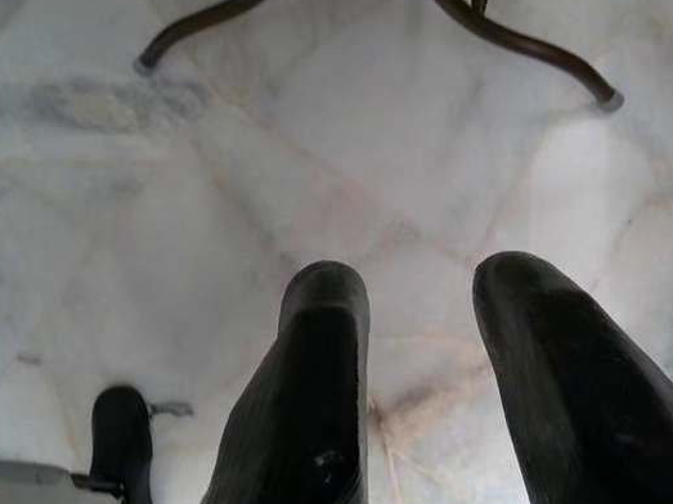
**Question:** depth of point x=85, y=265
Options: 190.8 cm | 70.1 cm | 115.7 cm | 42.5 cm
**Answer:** 70.1 cm

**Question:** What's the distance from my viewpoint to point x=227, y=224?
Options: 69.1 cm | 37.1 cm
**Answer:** 69.1 cm

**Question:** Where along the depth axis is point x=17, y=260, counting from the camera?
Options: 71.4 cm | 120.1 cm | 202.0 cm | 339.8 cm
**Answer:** 71.4 cm

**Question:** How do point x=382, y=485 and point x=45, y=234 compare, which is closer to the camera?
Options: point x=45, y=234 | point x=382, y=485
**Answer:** point x=382, y=485

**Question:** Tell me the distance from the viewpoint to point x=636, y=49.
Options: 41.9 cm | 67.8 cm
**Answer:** 67.8 cm

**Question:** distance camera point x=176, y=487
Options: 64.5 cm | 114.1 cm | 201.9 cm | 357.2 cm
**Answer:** 64.5 cm

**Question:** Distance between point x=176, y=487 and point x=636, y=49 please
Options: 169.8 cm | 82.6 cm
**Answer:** 82.6 cm

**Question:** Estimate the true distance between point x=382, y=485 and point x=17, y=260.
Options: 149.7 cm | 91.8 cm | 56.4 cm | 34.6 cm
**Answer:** 56.4 cm

